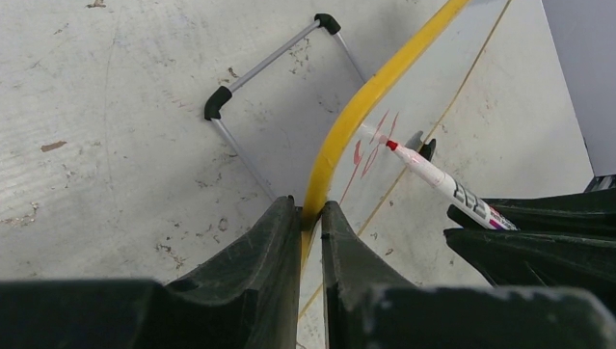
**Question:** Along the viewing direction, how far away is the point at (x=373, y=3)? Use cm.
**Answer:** about 40.6 cm

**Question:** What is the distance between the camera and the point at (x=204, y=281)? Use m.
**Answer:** about 0.078 m

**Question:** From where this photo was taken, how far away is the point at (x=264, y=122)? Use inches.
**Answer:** about 12.5 in

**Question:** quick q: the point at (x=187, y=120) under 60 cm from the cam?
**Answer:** yep

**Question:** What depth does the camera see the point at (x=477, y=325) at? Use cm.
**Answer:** about 3.2 cm

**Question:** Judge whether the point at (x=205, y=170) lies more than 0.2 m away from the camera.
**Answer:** yep

